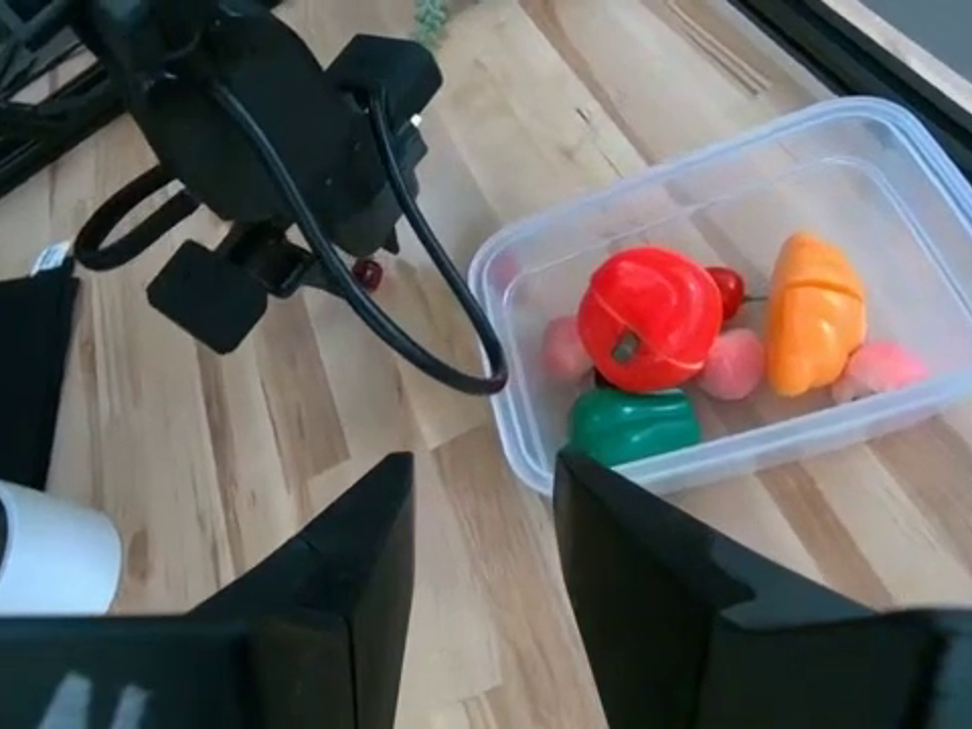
**Depth to the red tomato at (653, 304), please.
[A] 3.0in
[B] 10.3in
[C] 6.8in
[D] 4.6in**
[B] 10.3in

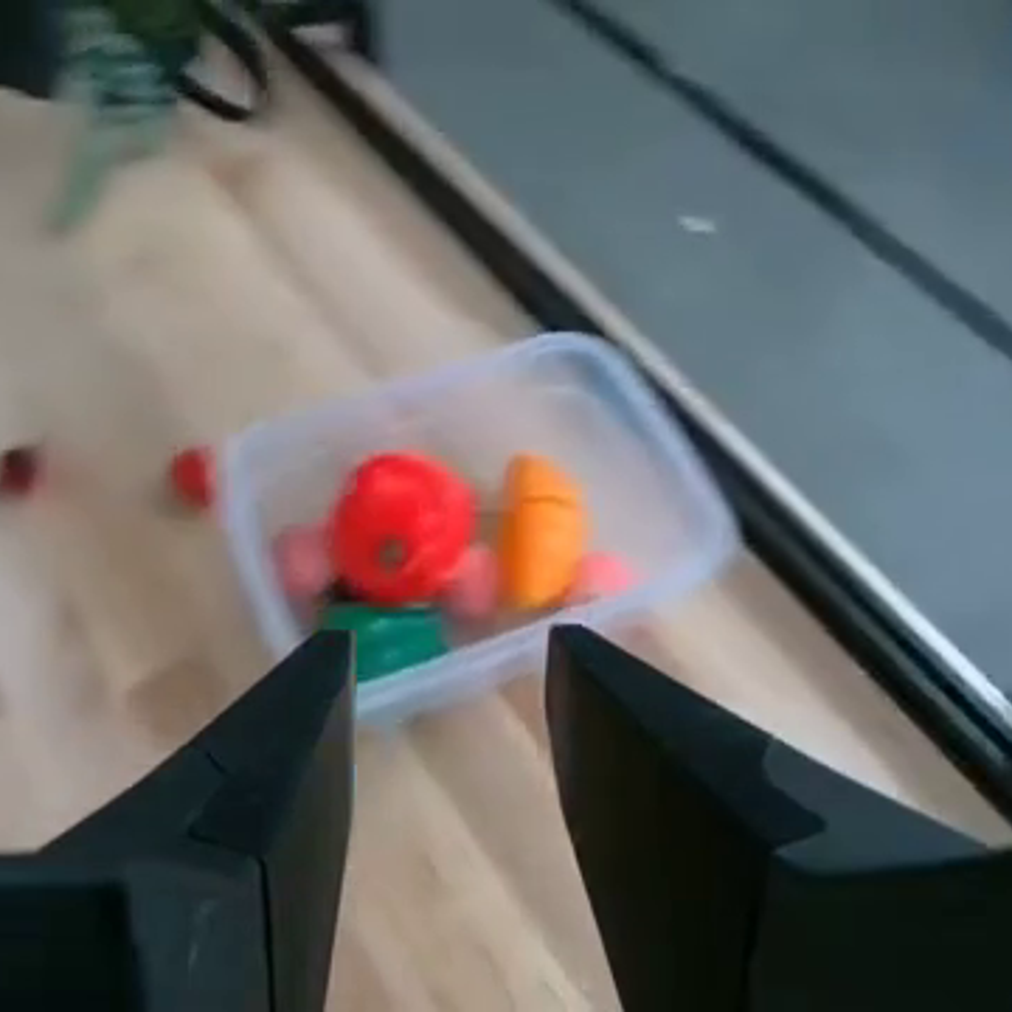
**Depth to the red tomato at (403, 515), please.
[A] 13.9in
[B] 28.9in**
[A] 13.9in

